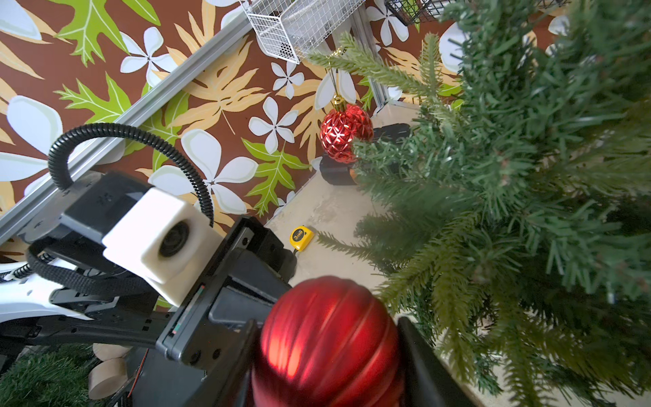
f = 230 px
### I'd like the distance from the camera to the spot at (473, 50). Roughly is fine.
114 mm

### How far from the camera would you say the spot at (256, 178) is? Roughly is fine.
701 mm

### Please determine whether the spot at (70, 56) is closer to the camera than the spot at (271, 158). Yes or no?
yes

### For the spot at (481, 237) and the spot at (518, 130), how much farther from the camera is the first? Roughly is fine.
46 mm

